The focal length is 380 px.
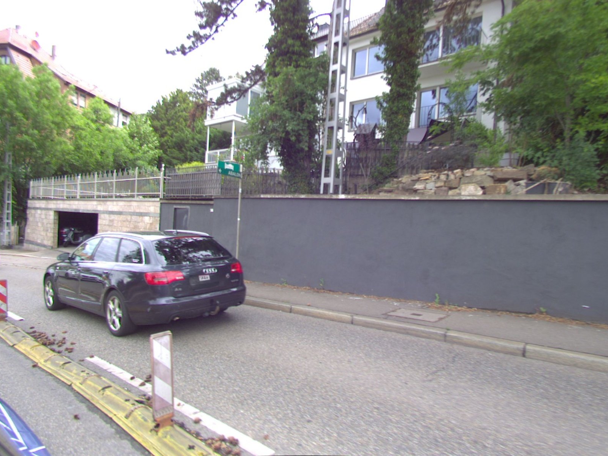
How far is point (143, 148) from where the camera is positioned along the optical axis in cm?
3461

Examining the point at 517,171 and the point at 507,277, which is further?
the point at 517,171

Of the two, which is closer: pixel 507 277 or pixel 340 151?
pixel 507 277

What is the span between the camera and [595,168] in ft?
19.4

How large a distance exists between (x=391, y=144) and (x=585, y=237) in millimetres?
6485

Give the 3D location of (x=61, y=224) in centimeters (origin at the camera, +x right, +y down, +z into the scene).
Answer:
(-1515, -25, 2384)

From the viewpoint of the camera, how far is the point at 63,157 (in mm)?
29960

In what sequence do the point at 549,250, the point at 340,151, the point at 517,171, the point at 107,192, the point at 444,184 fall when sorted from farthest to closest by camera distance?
1. the point at 107,192
2. the point at 340,151
3. the point at 444,184
4. the point at 517,171
5. the point at 549,250

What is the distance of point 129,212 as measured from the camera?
1605 centimetres

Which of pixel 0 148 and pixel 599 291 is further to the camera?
pixel 0 148

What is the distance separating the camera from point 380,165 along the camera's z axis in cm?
1115

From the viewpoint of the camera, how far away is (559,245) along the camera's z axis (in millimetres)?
5318

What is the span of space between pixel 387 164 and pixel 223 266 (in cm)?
677

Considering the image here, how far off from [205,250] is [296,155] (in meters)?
4.63

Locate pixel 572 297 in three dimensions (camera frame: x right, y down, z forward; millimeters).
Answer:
(3645, 920, 5127)

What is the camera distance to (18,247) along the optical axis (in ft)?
84.8

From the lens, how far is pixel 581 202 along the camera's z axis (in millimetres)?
5183

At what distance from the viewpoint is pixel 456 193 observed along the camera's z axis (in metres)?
6.14

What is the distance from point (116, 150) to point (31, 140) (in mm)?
7854

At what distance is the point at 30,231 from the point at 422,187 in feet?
88.5

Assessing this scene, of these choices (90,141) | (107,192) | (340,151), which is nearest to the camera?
(340,151)

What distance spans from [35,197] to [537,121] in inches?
1172

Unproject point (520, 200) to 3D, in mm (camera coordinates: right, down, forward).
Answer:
(3244, -400, 5658)
